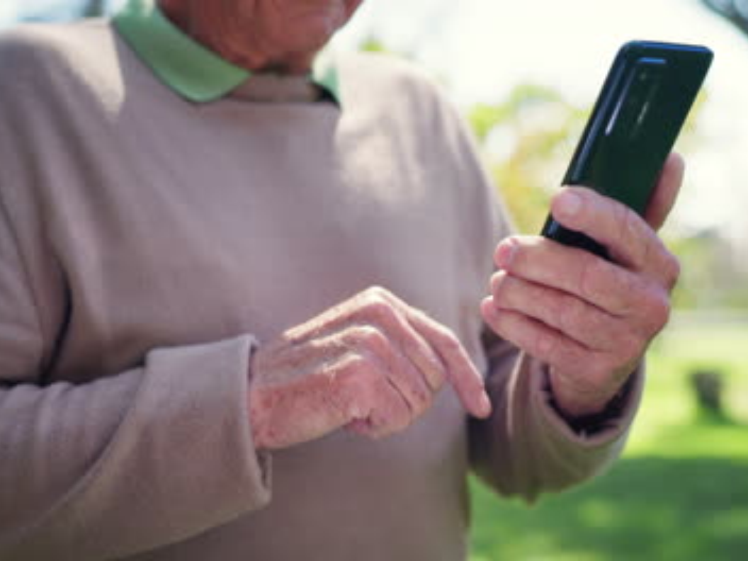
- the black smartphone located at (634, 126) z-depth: 926mm
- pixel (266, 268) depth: 1062mm
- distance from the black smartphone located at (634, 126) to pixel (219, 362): 305mm
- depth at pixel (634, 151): 930mm
